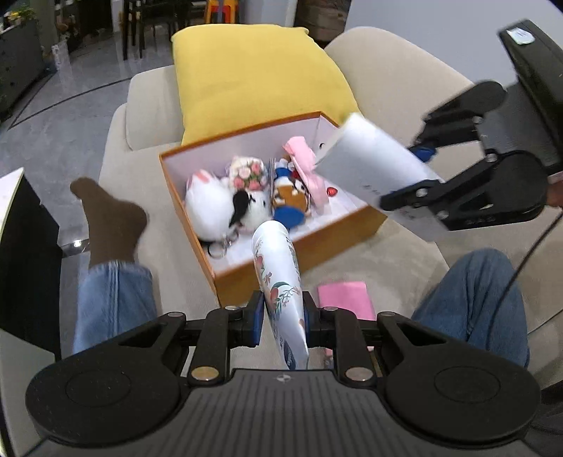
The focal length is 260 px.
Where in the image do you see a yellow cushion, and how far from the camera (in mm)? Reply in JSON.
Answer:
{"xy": [260, 77], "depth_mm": 496}

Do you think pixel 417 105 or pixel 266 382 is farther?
pixel 417 105

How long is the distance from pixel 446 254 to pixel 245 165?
0.437 metres

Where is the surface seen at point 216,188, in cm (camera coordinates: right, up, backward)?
(-8.9, 5.9, -35.3)

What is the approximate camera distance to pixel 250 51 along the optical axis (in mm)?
497

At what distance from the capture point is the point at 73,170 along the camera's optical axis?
3.470 ft

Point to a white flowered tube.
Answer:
(280,281)

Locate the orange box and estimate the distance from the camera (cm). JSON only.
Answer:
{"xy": [246, 272], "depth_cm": 27.0}

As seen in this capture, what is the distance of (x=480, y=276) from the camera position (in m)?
0.294

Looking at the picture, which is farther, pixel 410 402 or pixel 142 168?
pixel 142 168

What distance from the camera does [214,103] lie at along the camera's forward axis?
0.471 meters

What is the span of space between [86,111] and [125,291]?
6.264 ft

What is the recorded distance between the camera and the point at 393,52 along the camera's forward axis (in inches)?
19.61

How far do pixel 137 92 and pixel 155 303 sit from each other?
54.8 centimetres

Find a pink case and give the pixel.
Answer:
[347,302]

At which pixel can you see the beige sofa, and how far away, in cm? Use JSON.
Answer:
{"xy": [405, 267], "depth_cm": 43.6}

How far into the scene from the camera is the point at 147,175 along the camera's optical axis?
48.1 centimetres

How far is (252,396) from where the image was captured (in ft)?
0.168

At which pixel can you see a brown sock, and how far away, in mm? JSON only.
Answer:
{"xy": [111, 225], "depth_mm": 364}

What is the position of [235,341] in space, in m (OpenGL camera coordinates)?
(-0.017, -0.043, -0.094)

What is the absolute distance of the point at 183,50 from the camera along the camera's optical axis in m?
0.459

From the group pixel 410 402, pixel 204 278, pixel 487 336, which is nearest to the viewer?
pixel 410 402

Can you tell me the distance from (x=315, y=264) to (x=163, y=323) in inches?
13.29
